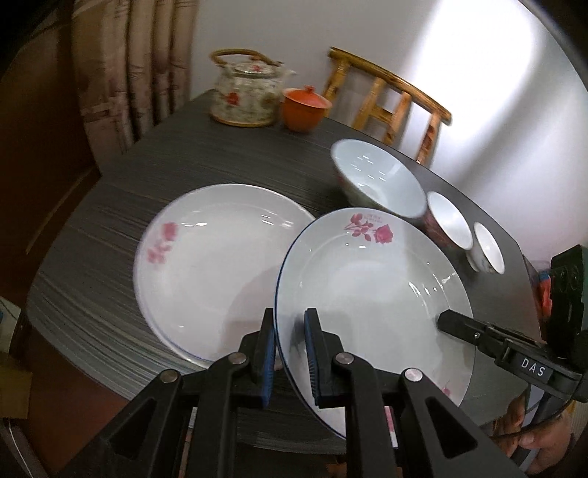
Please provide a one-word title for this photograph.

Tableware

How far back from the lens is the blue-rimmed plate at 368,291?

Around 15.9 cm.

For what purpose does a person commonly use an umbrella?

A person commonly uses an umbrella to stay dry in the rain.

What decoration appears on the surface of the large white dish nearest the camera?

It is decorated with pink flowers.

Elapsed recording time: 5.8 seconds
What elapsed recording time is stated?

5.8 seconds

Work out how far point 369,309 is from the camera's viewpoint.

Around 15.2 cm.

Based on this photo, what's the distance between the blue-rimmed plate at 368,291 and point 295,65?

Around 68.6 cm.

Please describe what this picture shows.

White dishes with floral decoration, several bowls, a kettle and a small orange pot are arranged on a dark wooden table, with black gripper parts visible in the foreground.

